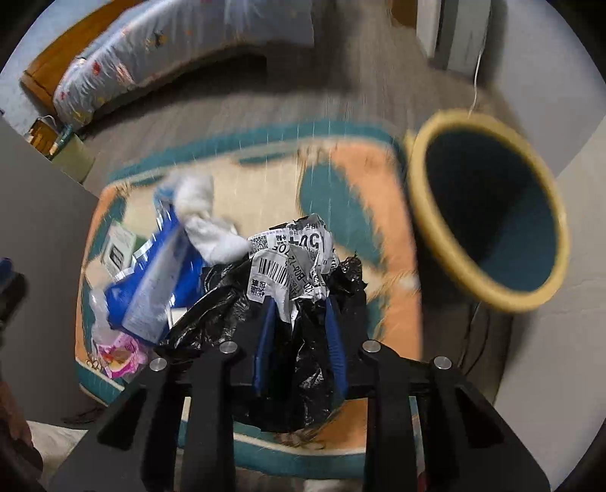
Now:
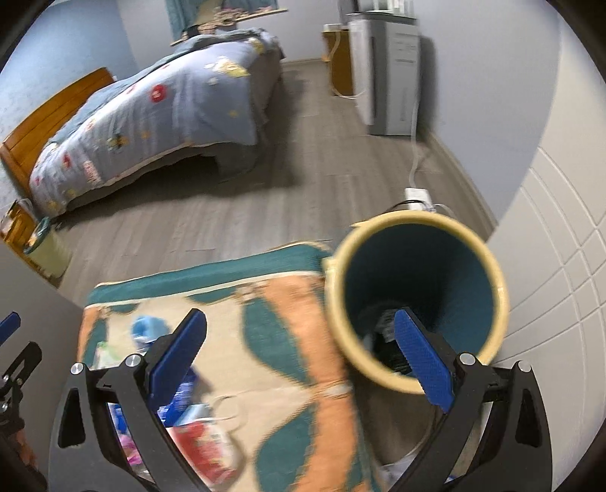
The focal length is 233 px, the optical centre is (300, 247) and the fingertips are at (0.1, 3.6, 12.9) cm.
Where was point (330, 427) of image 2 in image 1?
[398, 331]
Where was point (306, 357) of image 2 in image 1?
[380, 236]
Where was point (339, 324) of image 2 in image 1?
[424, 202]
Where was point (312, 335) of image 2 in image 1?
[385, 214]
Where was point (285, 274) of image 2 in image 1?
[358, 140]
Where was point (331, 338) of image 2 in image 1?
[408, 221]
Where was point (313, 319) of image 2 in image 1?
[388, 196]
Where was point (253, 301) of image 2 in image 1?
[318, 163]
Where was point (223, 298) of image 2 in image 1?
[280, 160]
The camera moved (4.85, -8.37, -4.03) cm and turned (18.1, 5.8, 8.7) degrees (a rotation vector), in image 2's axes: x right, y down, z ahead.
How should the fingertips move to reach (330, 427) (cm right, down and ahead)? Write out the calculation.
Match in image 1: (398, 331)
Lens distortion: large, but it has little effect on this depth
With the camera's turn undone = (398, 331) rotated by (-18.1, -5.8, -8.7) degrees = (404, 404)
Disparity in x = 404 − 330 = 74 px
Pixels from centre = 404 − 300 = 104 px
Depth = (focal length × move right − pixels from centre × move ahead) / disparity = (233 × 4.85 − 104 × (-4.03)) / 74 = (1130.05 − (-419.12)) / 74 = 1549.17 / 74 = 20.9 cm
Right of the camera ≈ 3.5 cm
Down from the camera ≈ 20.8 cm
From the fingertips = (right, down, depth) − fingertips = (3.5, 20.8, 20.9) − (0.1, 3.6, 12.9) = (3.4, 17.2, 8.0) cm
Would closing now pinch that exact spot? no
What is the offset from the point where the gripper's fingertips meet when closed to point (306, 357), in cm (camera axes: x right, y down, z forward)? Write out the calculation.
Match in image 1: (380, 236)
Lens distortion: too large to triangulate
Depth ≈ 25.4 cm
Right of the camera ≈ 0.8 cm
Down from the camera ≈ 13.0 cm
From the fingertips = (right, down, depth) − fingertips = (0.8, 13.0, 25.4) − (0.1, 3.6, 12.9) = (0.7, 9.4, 12.5) cm
Would closing now pinch that exact spot? no
